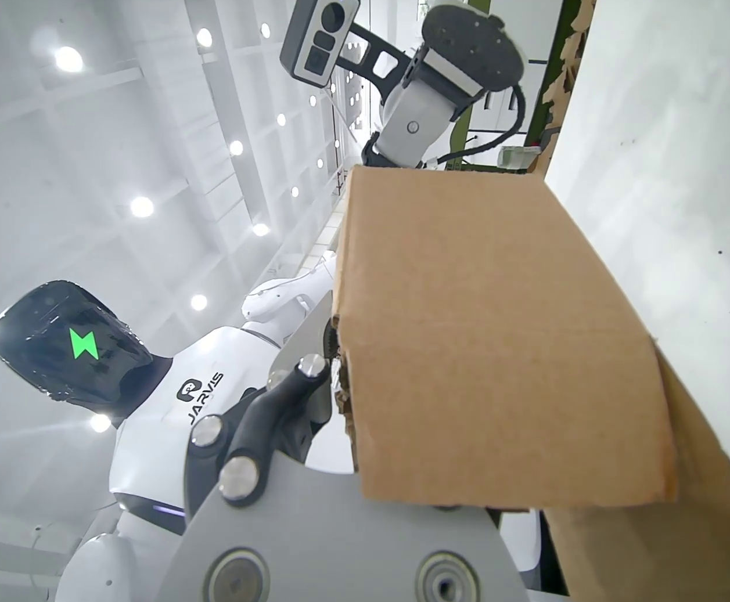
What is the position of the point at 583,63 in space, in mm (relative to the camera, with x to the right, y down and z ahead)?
(328, -353, 368)

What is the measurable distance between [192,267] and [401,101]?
16.980ft

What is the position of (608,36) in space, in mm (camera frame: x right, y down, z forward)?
(321, -344, 310)

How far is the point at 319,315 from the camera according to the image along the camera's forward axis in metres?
0.107

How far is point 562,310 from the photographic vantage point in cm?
6.5

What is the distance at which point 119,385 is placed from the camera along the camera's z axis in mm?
423

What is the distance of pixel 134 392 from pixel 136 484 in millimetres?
150

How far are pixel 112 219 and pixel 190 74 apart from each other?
8.252 ft

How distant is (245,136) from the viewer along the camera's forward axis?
179.79 inches

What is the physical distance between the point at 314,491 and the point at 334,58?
0.265 meters

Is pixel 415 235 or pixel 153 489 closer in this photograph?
pixel 415 235

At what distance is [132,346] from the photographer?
17.95 inches

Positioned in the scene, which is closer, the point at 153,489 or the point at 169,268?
the point at 153,489

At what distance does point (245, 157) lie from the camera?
4764 millimetres

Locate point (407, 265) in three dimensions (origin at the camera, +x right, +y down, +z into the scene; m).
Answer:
(0.010, -0.009, 0.072)

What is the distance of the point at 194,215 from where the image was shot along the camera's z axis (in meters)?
4.336

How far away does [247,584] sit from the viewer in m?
0.045

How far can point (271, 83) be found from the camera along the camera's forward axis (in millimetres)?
4827

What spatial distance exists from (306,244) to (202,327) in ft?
9.792

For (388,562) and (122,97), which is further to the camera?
(122,97)

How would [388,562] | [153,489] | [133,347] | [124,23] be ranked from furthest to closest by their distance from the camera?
[124,23] > [133,347] > [153,489] > [388,562]

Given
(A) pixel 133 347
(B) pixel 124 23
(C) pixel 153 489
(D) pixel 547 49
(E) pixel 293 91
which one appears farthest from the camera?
(E) pixel 293 91
